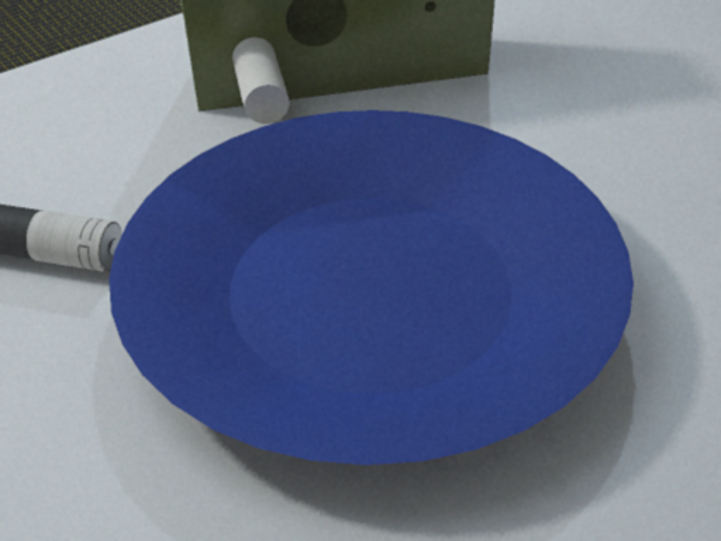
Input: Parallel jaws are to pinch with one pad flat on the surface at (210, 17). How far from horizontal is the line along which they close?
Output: 0°
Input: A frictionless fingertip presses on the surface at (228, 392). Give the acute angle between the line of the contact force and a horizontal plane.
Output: 66°
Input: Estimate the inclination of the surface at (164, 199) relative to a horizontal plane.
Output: 23°
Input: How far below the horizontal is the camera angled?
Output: 43°
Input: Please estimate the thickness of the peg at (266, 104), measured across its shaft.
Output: 1.8 centimeters
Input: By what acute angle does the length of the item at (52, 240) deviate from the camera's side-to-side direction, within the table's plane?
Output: 14°
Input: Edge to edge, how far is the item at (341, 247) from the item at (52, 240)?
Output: 0.7 centimeters
